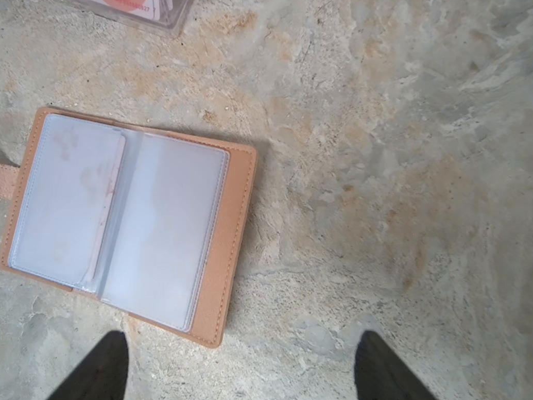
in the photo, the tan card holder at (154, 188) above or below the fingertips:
Above
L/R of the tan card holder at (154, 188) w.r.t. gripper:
Left
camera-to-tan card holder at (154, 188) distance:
8.4 inches
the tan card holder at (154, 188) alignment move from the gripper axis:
Left 2.1 inches; down 1.1 inches
